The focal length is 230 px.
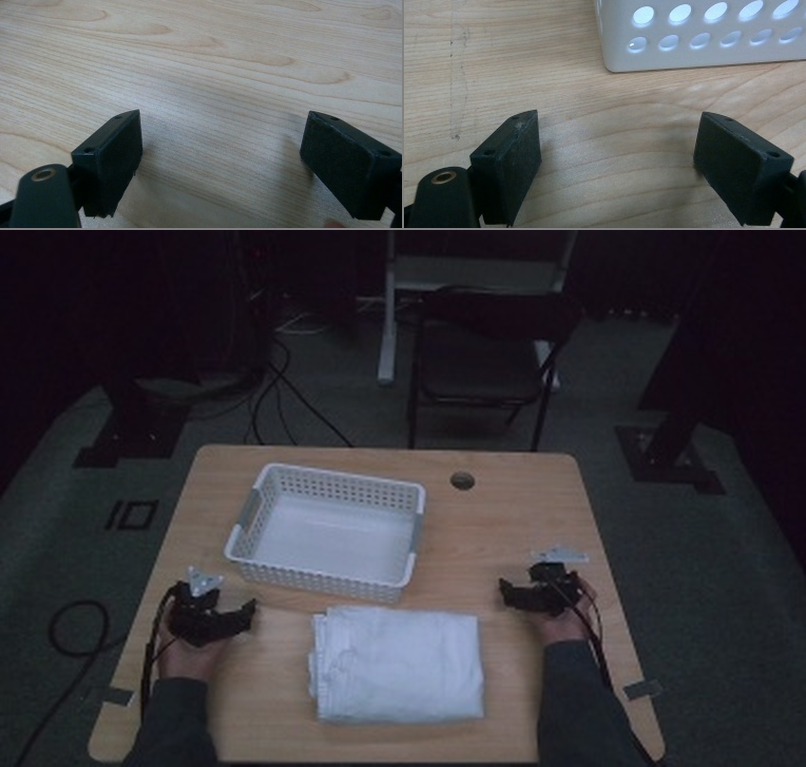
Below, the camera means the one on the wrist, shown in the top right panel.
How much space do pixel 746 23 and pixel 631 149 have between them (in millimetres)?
83

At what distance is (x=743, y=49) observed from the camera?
5.05 inches

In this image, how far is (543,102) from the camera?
0.120 metres

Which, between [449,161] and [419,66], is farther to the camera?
[419,66]

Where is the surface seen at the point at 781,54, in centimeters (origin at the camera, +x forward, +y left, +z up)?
(13.5, -10.1, 3.4)

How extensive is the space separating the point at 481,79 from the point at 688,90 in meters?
0.115

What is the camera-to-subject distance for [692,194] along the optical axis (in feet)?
0.346

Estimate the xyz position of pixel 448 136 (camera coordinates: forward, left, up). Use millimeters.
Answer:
(109, 77, -11)

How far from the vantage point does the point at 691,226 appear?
10.0 cm

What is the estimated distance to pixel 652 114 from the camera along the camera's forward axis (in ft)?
0.394

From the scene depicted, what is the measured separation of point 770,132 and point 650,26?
8.4 centimetres

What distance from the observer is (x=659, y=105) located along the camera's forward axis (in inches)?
4.83

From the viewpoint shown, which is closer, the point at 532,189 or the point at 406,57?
the point at 532,189

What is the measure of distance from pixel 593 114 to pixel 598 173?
0.030m

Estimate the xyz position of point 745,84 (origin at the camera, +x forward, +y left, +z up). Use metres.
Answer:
(0.134, -0.081, 0.017)

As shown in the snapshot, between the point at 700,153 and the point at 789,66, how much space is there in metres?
0.095

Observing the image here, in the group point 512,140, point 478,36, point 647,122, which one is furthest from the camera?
point 478,36

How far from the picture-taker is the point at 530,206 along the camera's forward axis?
3.86 inches

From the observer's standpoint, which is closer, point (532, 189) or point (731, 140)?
point (731, 140)

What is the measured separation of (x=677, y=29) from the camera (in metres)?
0.111

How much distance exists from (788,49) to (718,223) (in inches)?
4.14

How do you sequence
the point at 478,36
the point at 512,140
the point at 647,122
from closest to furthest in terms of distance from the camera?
the point at 512,140 → the point at 647,122 → the point at 478,36

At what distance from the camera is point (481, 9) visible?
14.9 centimetres
